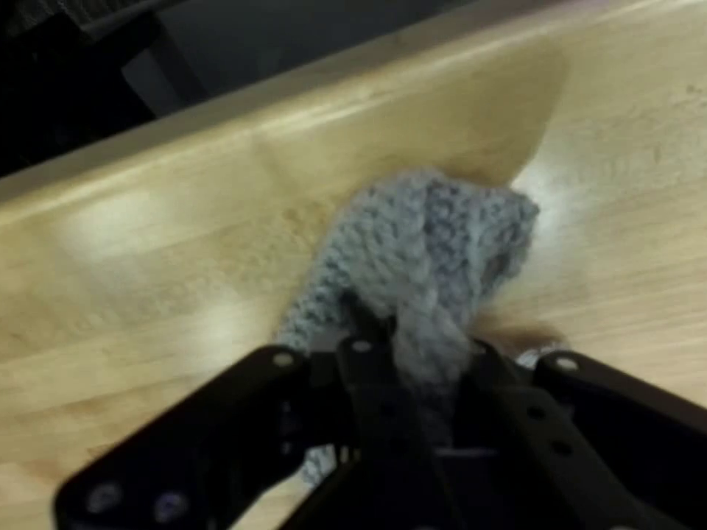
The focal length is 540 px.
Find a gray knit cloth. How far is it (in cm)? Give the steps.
Pixel: (426, 244)
Opposite edges: (318, 254), (473, 317)
Span in pixels = sqrt((473 - 318)**2 + (317 - 254)**2) = 167 px
Real span ~ 4.4 cm
Distance from the camera = focal length * real span / span in pixels = 540 * 4.4 / 167 = 14.2 cm
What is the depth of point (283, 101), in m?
0.142
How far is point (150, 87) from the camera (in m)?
1.144
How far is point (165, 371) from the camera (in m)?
0.197
